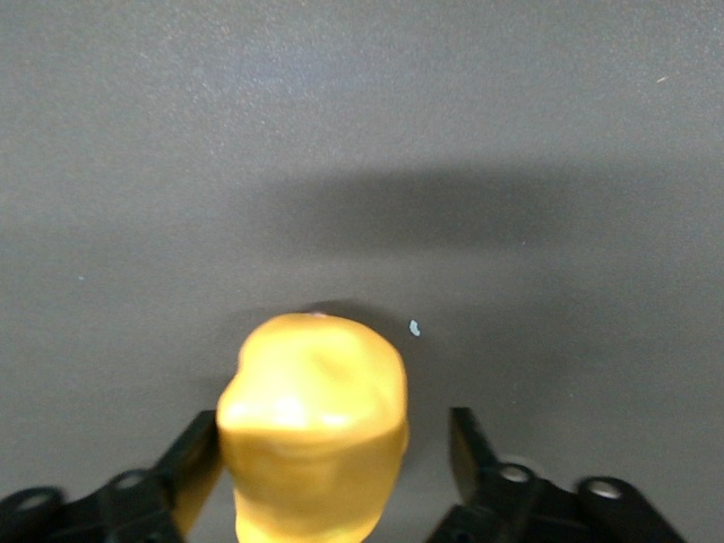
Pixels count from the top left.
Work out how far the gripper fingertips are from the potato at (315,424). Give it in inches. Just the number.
1.9

